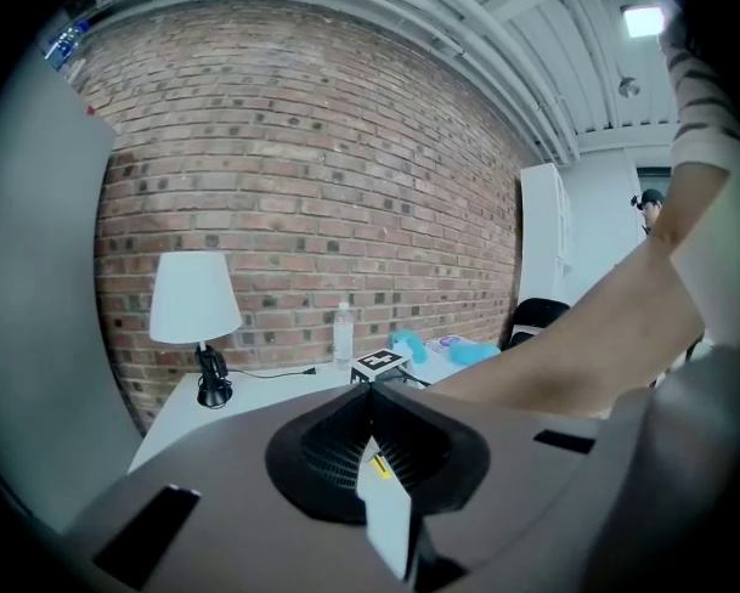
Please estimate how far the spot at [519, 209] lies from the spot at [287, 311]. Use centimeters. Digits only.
167.4
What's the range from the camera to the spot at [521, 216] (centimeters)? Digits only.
112.7
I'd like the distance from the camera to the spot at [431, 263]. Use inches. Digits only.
30.2
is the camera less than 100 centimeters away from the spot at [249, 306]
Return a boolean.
True
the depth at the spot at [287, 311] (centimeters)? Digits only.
54.2
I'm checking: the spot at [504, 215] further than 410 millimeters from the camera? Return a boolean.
True
